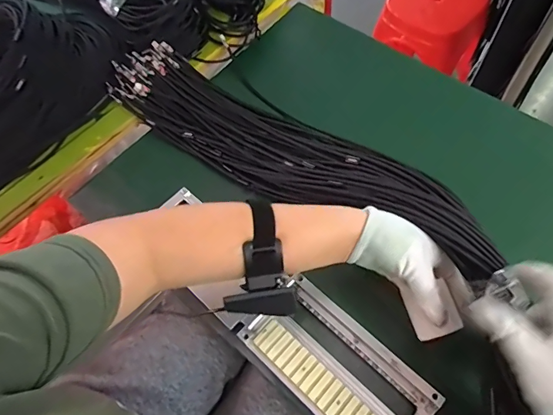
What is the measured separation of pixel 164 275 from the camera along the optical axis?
0.361m

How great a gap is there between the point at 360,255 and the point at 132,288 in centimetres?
21.1

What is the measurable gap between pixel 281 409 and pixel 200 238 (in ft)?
0.788

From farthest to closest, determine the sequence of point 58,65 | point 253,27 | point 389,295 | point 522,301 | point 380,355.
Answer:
point 253,27
point 58,65
point 389,295
point 380,355
point 522,301

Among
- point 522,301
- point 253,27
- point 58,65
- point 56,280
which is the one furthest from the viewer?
point 253,27

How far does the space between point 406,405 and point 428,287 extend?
13.5 cm

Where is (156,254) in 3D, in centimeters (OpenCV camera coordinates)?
(-10.3, 4.1, 35.6)

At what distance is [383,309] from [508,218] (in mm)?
281

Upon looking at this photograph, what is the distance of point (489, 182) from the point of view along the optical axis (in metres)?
0.631

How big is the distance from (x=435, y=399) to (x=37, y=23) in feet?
2.146

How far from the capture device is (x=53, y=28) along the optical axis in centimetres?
55.9

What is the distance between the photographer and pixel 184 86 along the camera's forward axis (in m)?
0.606

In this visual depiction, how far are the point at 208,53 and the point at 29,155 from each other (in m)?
0.296

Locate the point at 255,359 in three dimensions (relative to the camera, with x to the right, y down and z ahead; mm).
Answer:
(-22, 170, 457)

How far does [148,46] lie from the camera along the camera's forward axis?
61.9 cm

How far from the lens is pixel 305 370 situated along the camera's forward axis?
0.434 meters

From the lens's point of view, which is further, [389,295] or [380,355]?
[389,295]

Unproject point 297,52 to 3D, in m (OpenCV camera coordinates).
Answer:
(0.037, -0.273, 0.713)

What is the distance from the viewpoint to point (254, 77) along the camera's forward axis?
0.724 metres

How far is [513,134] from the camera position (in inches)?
23.89

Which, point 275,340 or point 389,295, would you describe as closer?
point 275,340

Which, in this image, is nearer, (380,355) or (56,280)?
(56,280)

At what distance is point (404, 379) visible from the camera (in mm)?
416
